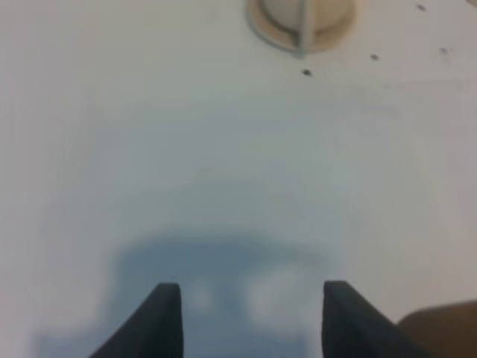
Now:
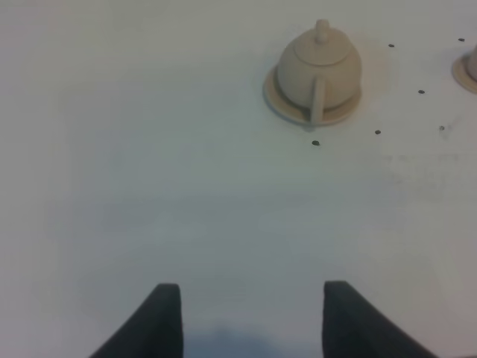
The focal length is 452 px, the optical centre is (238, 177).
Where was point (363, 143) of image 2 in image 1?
[358, 70]
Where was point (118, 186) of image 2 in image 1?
[90, 129]
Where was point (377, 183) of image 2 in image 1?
[373, 115]
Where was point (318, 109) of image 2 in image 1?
[309, 32]
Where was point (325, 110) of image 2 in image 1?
[316, 32]
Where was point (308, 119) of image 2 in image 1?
[297, 45]
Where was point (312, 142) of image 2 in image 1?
[303, 72]
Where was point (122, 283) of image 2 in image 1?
[102, 236]
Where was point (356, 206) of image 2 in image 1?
[351, 142]
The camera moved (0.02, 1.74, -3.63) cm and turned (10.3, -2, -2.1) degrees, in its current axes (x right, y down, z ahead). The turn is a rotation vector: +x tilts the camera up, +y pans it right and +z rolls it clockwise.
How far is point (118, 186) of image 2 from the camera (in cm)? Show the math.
Same point in image 1: (90, 129)
Lens distortion: small
Without the rotation = (90, 129) rotated by (-10.3, 2, 2.1) degrees = (108, 206)
Shift in y = 206 - 186 = 20 px
Pixels from centre = 206 - 177 = 29 px
Depth = (focal length × move down - pixels from centre × move ahead) / shift = (452 × 1.74 - 29 × (-3.63)) / 20 = (786.48 - (-105.27)) / 20 = 891.75 / 20 = 44.6 cm
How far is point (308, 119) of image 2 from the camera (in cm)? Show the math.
Same point in image 1: (297, 45)
Lens distortion: small
Without the rotation = (297, 45) rotated by (-10.3, 2, 2.1) degrees = (314, 132)
Shift in y = 132 - 119 = 13 px
Pixels from centre = 132 - 177 = -45 px
Depth = (focal length × move down - pixels from centre × move ahead) / shift = (452 × 1.74 - (-45) × (-3.63)) / 13 = (786.48 - 163.35) / 13 = 623.13 / 13 = 47.9 cm
